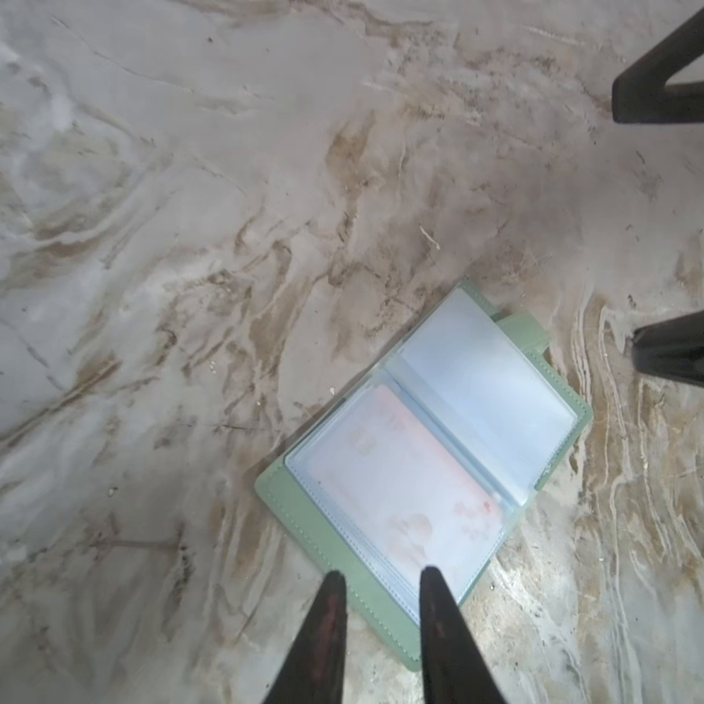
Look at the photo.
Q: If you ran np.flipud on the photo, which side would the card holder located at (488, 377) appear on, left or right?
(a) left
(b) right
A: (b) right
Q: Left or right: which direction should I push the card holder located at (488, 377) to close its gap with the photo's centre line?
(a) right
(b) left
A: (b) left
